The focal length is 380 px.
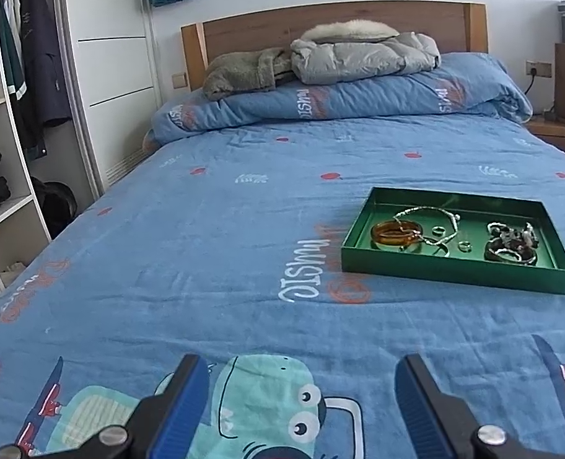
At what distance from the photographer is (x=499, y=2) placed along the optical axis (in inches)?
59.58

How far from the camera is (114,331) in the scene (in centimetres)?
44.4

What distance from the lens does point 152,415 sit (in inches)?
3.20

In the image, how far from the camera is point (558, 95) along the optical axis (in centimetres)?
162.3

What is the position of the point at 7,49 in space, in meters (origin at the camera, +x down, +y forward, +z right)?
(-0.684, 1.011, -1.014)

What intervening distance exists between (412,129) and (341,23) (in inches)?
25.73

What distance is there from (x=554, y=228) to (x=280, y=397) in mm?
442

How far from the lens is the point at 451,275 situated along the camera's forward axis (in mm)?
422

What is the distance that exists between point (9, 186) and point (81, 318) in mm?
1047

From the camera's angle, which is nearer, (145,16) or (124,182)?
(124,182)

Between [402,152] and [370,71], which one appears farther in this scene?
[370,71]

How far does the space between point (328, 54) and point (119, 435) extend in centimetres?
150.2

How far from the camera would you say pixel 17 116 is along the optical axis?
3.637 feet

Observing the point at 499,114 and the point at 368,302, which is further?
the point at 499,114

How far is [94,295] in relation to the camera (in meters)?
0.530

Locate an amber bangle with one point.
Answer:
(393, 235)

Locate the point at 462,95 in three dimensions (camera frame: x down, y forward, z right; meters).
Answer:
(-0.543, 1.320, 0.700)

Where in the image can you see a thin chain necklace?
[454,222]

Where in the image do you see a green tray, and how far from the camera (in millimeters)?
[457,272], 417 millimeters

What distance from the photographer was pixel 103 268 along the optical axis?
0.604 meters
